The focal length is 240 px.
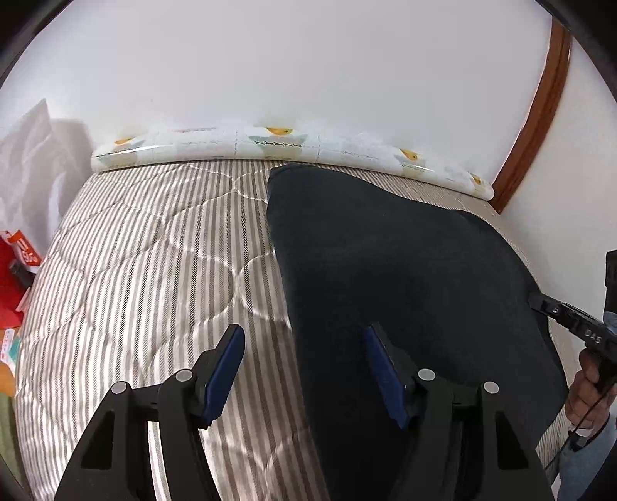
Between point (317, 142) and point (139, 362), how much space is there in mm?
358

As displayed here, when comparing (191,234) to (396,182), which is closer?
(191,234)

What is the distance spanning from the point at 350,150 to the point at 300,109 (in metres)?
0.107

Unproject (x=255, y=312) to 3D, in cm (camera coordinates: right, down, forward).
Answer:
(-3.7, 3.9, 18.2)

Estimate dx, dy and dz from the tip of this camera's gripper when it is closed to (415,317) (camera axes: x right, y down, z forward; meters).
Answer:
(0.075, 0.001, 0.011)

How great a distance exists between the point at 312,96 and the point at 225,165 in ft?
0.564

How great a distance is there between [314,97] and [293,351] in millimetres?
349

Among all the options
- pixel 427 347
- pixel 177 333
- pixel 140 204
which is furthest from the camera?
pixel 140 204

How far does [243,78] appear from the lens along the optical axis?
261 millimetres

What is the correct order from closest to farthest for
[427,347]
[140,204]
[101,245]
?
[427,347], [101,245], [140,204]

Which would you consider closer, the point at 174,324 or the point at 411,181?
the point at 174,324

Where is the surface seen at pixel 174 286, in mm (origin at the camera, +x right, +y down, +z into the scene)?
(-107, 20, 179)

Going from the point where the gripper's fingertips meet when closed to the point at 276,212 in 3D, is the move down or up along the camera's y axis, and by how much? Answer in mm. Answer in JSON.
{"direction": "up", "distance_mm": 77}

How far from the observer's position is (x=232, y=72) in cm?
24.9

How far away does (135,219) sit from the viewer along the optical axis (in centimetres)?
21.5

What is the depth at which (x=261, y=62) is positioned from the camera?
0.810 feet

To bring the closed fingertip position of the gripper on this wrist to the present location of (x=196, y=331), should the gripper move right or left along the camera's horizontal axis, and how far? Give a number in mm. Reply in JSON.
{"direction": "left", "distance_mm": 79}

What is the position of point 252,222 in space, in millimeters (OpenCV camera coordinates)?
(-52, -42, 245)

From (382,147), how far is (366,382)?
1.292 ft

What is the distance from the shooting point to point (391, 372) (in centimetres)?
8.0

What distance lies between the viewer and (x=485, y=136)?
388 mm

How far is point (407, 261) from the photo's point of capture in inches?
6.80

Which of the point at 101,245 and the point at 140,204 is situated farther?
the point at 140,204

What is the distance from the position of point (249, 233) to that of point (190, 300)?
9.1cm

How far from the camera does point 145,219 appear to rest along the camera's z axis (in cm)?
21.9

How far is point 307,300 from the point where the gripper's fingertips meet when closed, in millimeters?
17

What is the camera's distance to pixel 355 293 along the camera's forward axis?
0.489ft
